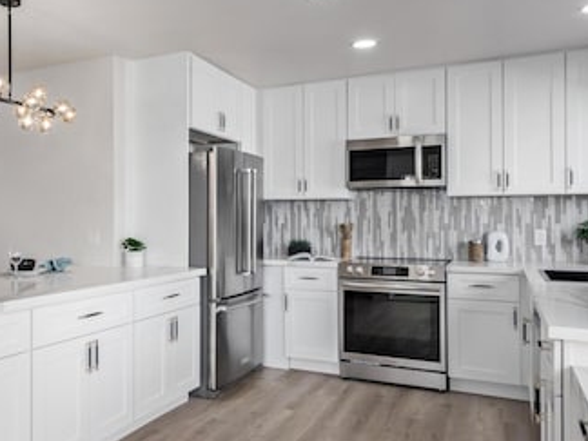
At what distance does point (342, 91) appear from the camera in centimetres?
491

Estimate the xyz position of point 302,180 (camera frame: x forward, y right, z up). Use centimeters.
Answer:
(501, 4, 34)

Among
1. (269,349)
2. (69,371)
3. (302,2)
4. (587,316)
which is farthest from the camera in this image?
(269,349)

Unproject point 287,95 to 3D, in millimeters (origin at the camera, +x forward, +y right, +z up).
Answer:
(5063, -79, 1080)

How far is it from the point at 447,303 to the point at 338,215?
4.18 feet

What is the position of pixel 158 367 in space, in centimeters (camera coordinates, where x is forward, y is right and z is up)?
(348, -84, -91)

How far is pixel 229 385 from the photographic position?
4.20 metres

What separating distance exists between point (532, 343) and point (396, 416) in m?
0.95

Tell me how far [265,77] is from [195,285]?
6.09ft

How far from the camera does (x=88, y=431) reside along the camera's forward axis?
2799 millimetres

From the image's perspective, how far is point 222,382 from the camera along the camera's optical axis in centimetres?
402

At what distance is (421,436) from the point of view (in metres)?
3.47

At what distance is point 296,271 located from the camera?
15.5 feet

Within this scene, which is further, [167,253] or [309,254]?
[309,254]

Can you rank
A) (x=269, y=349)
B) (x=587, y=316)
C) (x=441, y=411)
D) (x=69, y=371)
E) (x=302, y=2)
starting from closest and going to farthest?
(x=587, y=316) → (x=69, y=371) → (x=302, y=2) → (x=441, y=411) → (x=269, y=349)

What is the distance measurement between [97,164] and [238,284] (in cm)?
135

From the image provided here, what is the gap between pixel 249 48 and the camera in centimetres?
392

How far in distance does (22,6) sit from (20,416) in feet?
6.99

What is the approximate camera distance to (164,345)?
355cm

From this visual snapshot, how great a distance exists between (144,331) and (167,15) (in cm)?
184

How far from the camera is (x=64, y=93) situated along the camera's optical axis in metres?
4.13

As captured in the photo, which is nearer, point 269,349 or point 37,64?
point 37,64

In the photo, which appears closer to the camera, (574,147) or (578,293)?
(578,293)
